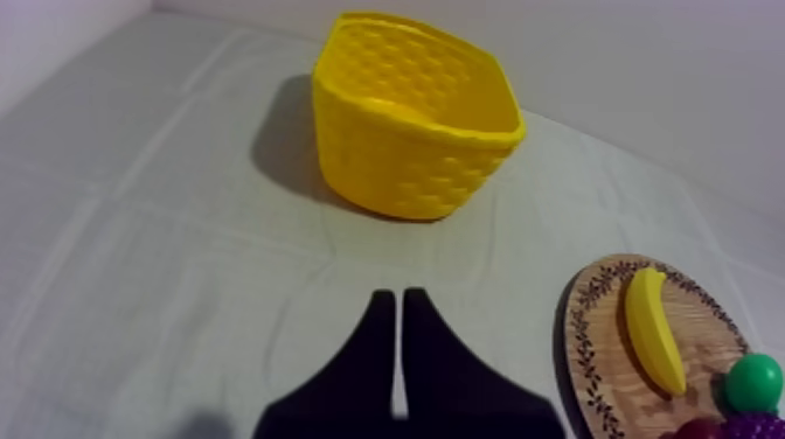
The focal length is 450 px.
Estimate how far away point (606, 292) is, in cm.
42.3
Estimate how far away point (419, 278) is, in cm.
38.7
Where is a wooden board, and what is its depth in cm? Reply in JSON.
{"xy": [595, 316], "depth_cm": 39.4}
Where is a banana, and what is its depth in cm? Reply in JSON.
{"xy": [654, 334], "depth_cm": 35.9}
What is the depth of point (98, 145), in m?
0.384
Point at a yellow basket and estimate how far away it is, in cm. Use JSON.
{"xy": [409, 140], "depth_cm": 34.5}
